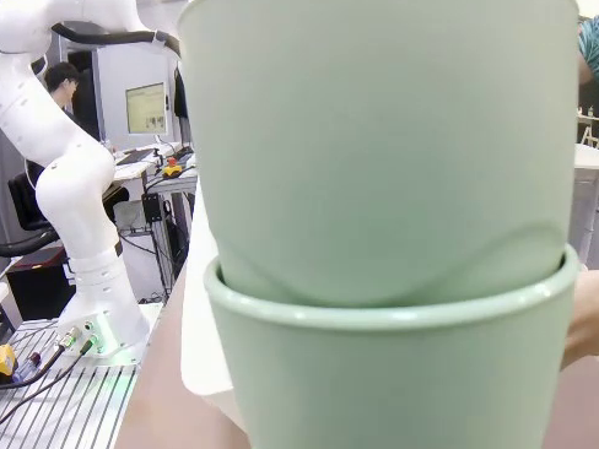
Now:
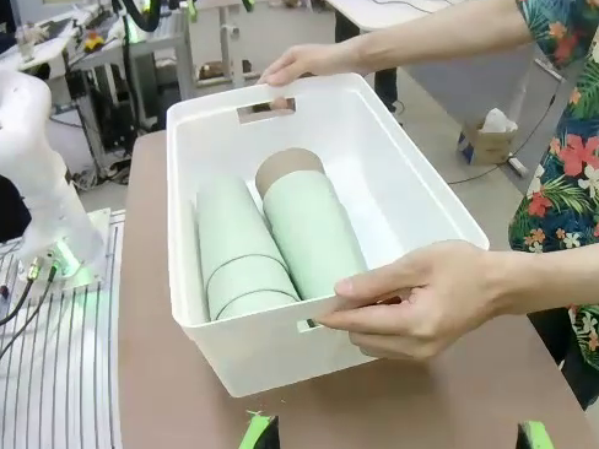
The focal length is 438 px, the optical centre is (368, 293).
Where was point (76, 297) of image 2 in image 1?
[108, 376]
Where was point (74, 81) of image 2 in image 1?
[150, 204]
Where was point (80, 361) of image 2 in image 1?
[93, 436]
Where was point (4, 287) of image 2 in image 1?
[36, 354]
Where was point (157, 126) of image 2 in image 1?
hidden
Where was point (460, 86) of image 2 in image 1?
hidden
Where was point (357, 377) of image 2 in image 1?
out of view
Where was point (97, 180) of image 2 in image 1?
hidden
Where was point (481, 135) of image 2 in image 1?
hidden
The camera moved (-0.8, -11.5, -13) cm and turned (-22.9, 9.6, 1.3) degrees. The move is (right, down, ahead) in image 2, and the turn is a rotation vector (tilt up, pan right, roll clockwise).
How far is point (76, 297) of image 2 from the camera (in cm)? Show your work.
Match in image 1: (108, 376)
Lens distortion: too large to triangulate
Estimated depth ~ 77.9 cm
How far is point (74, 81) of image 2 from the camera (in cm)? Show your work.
Match in image 1: (150, 204)
Lens distortion: too large to triangulate
Estimated depth ~ 172.7 cm
